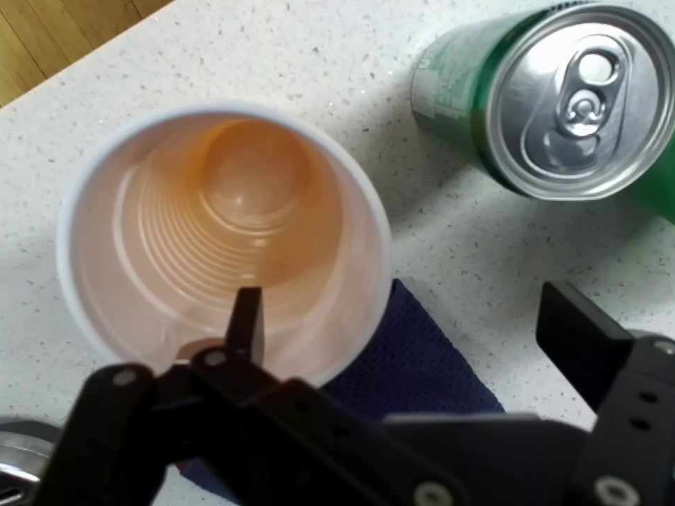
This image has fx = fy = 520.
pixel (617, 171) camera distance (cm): 15.5
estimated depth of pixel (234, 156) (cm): 24.1
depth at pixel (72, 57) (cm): 96.9
